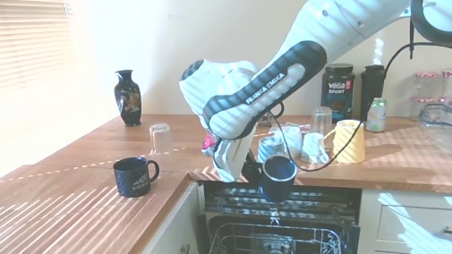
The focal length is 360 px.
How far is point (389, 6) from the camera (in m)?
0.506
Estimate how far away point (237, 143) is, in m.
0.860
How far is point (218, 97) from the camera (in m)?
0.671
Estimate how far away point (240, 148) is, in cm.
86.2
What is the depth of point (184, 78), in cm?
75.3
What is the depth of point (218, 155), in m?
0.806
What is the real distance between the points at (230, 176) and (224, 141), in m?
0.083
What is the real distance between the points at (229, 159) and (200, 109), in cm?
13.2
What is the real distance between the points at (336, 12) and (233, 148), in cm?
38.4
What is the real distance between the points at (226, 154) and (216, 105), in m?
0.169
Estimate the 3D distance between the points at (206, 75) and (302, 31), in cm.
23.5
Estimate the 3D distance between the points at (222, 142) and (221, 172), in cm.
6.8
